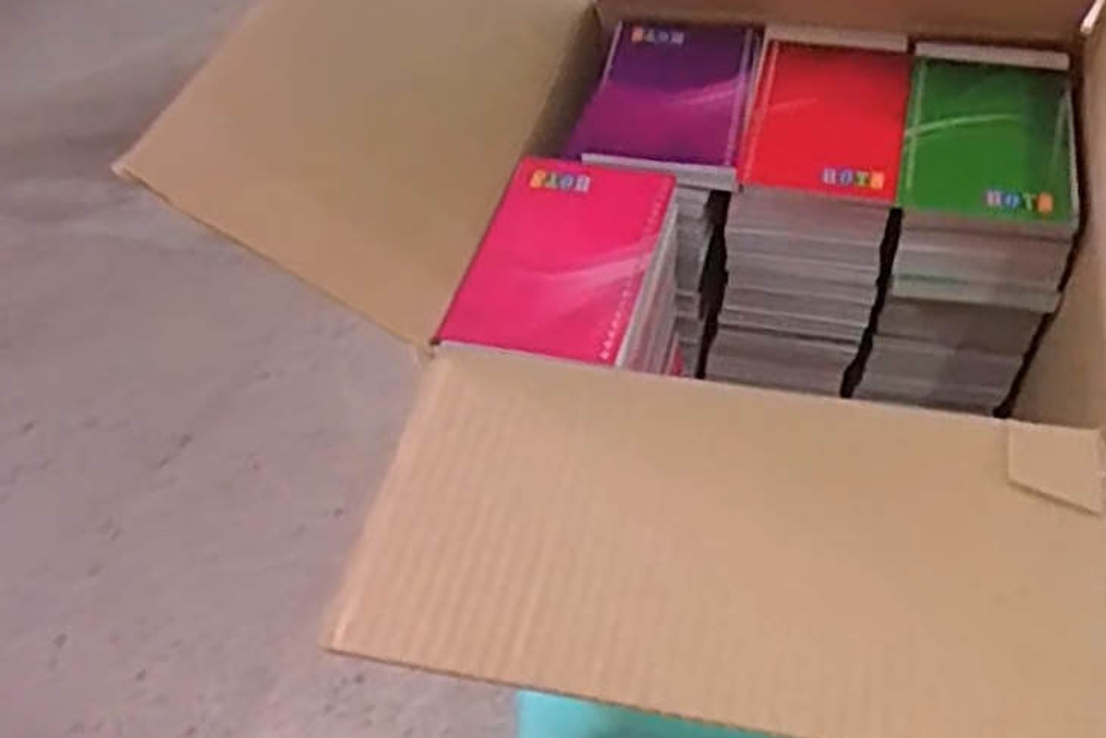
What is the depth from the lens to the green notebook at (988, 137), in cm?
55.6
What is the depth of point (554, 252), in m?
0.499
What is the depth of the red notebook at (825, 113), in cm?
57.9
